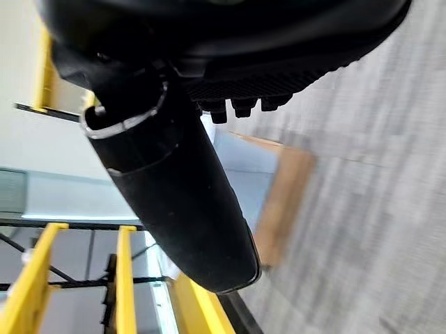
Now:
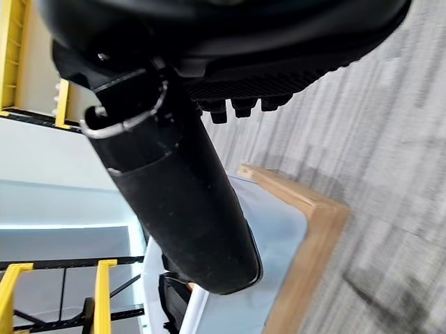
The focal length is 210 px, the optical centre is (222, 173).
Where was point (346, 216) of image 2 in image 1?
[313, 160]
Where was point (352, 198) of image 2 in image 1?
[317, 148]
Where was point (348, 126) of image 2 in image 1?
[315, 96]
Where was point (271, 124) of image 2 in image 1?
hidden
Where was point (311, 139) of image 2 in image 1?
[290, 111]
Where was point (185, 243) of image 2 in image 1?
on the gripper
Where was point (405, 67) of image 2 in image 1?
hidden
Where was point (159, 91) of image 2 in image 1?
on the gripper
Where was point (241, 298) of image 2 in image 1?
hidden
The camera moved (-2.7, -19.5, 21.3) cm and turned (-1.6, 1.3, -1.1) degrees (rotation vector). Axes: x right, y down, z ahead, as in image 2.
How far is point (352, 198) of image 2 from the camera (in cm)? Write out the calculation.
In image 1: (317, 148)
Lens distortion: small
With the camera's turn undone = (317, 148) rotated by (1.6, -1.3, 1.1) degrees = (312, 144)
Disparity in y = 144 - 198 = -54 px
Pixels from centre = 144 - 173 = -29 px
Depth = (focal length * move down - pixels from centre * move ahead) / disparity = (210 * (-19.5) - (-29) * 21.3) / (-54) = (-4095 - (-617.7)) / (-54) = -3477.3 / (-54) = 64.4 cm
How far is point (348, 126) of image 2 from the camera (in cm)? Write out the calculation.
In image 1: (315, 96)
Lens distortion: small
With the camera's turn undone = (315, 96) rotated by (1.6, -1.3, 1.1) degrees = (312, 92)
Disparity in x = 312 - 348 = -36 px
Pixels from centre = 312 - 222 = 90 px
Depth = (focal length * move right - pixels from centre * move ahead) / disparity = (210 * (-2.7) - 90 * 21.3) / (-36) = (-567 - 1917) / (-36) = -2484 / (-36) = 69.0 cm
